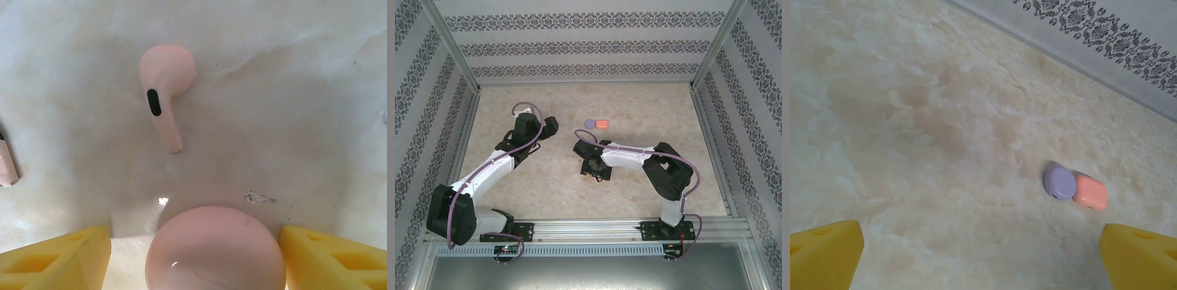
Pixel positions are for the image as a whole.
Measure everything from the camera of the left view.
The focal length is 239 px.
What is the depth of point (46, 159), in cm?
8.9
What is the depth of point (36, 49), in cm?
7.6
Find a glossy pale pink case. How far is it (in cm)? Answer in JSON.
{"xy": [215, 250], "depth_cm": 7.5}
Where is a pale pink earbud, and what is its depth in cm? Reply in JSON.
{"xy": [164, 84], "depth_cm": 6.5}
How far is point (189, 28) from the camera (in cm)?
7.1
